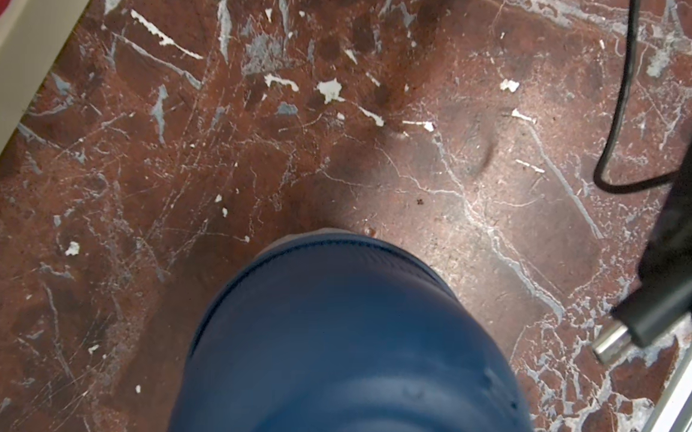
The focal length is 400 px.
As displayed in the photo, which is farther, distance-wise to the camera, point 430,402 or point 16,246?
point 16,246

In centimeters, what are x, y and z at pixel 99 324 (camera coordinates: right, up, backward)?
(-10.9, -4.5, -17.0)

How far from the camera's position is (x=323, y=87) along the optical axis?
17.6cm

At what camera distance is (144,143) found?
0.548 ft

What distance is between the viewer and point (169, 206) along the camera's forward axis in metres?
0.17

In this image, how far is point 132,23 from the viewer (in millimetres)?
162

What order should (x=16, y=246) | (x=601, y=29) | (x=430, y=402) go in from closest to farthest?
(x=430, y=402) → (x=16, y=246) → (x=601, y=29)

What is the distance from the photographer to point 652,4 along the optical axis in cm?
19.5

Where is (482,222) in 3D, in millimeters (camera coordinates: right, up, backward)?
(63, -3, -192)

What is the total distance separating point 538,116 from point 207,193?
0.503 feet

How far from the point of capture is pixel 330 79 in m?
0.18

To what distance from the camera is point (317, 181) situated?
0.588ft

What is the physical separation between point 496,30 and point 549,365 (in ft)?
0.50

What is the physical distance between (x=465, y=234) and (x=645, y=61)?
0.370 ft

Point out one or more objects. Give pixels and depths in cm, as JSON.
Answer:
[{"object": "black charging plug", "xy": [627, 328], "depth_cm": 7.4}, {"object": "dark blue dome", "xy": [346, 382], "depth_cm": 7.2}]

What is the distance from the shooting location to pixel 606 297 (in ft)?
0.67

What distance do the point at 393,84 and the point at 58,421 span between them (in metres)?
0.20

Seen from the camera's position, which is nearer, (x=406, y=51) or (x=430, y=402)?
(x=430, y=402)
